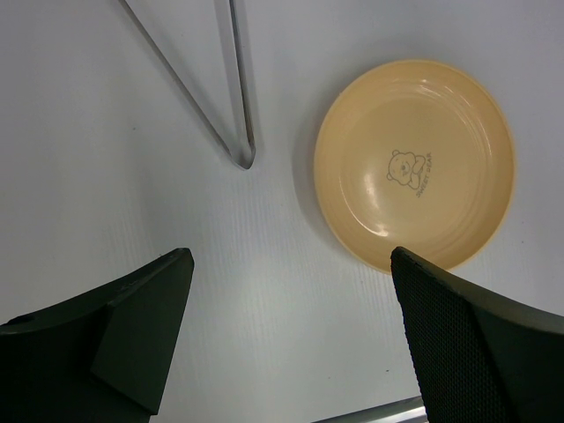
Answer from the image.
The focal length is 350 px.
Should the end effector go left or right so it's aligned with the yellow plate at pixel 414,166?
right
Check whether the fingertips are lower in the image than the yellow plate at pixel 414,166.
yes
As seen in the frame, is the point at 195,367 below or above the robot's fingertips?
below
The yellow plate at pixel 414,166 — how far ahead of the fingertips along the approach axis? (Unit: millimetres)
169
